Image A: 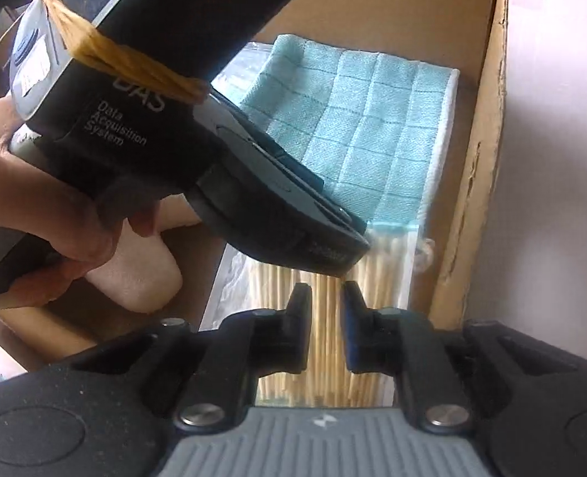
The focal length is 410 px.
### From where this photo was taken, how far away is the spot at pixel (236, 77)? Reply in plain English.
The camera is 32.2 cm from the spot at pixel (236, 77).

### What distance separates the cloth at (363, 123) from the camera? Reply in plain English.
Roughly 29.0 cm.

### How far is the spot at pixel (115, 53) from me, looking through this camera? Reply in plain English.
I'd estimate 8.5 cm.

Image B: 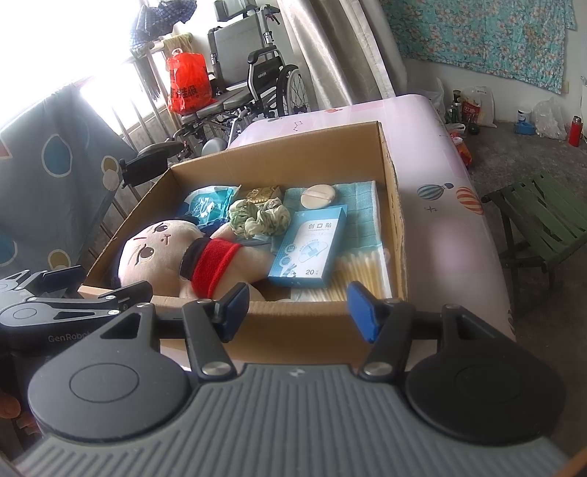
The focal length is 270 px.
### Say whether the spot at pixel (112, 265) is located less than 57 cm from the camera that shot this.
yes

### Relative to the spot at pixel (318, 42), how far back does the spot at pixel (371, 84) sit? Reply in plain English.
Depth difference is 11.9 cm.

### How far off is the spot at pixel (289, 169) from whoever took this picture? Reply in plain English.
It's roughly 41.5 cm from the lens.

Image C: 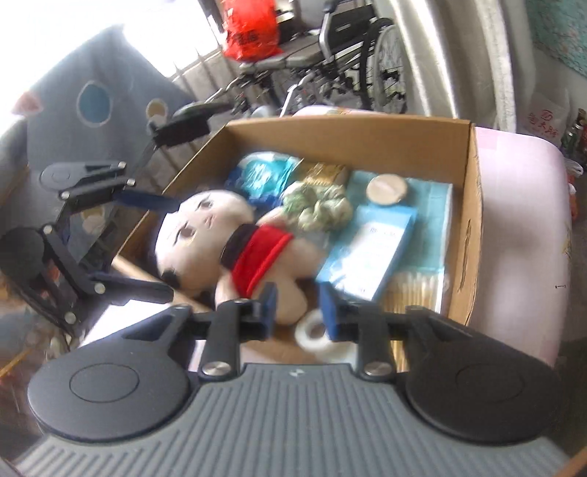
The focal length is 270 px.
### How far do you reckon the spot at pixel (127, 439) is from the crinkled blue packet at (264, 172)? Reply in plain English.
Estimated: 38.6 cm.

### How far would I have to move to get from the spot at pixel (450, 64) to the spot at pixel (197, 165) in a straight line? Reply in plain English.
It's about 68.0 cm.

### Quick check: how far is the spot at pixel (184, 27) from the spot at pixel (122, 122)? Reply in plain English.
Just about 66.5 cm.

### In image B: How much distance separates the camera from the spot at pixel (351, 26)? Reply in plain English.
I'd estimate 65.9 cm.

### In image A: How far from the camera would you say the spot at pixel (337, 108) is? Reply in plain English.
Looks like 30.0 cm.

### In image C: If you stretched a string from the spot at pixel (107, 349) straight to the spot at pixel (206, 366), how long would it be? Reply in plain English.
About 3.0 cm.

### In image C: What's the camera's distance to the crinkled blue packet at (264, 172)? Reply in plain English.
Its depth is about 39.7 cm.

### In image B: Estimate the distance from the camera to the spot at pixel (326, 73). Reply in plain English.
The camera is 79.2 cm from the spot at pixel (326, 73).

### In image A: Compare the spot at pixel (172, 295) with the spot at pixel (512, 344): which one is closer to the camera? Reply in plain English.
The spot at pixel (512, 344) is in front.

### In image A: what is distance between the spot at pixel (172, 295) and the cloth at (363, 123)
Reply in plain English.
18.0 cm or so.

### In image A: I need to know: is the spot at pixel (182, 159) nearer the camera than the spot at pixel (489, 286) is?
yes

